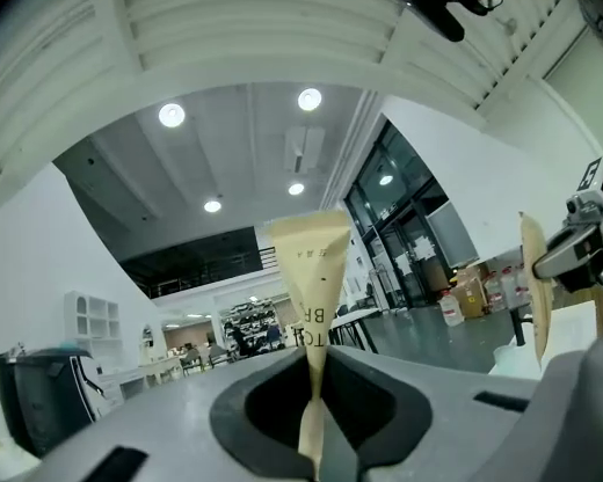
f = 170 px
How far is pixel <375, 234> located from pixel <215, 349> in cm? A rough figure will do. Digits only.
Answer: 588
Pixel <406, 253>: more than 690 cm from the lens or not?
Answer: No.
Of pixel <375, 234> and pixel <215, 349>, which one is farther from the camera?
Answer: pixel <375, 234>
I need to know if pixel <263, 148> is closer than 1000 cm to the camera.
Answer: Yes.
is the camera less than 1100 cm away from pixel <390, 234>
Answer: Yes.
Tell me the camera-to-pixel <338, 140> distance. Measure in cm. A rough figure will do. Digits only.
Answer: 558
